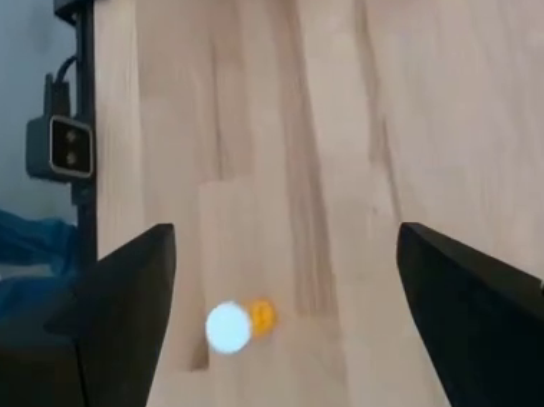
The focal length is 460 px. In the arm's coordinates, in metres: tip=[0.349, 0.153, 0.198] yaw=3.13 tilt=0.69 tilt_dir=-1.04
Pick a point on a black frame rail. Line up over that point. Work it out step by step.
Black frame rail: pixel (83, 73)
Where the gripper would land: (382, 254)
Gap right in the image ≈ -0.243 m
Gap up in the image ≈ 0.159 m
Image right, in the arm's axes = (cos(yaw), sin(yaw)) = (cos(3.13), sin(3.13)) = (-1.000, 0.012)
Image up, in the arm's axes = (-sin(yaw), cos(yaw)) = (-0.012, -1.000)
Move = gap right · image right + gap up · image up = -0.243 · (-1.000, 0.012) + 0.159 · (-0.012, -1.000) = (0.241, -0.162) m
Goal = tip + move = (0.349, 0.153) + (0.241, -0.162) = (0.590, -0.009) m
Length of the move = √(0.241² + (-0.162)²) = 0.290 m
Lined up before moving (within 0.02 m)? 0.290 ≥ 0.02, so no
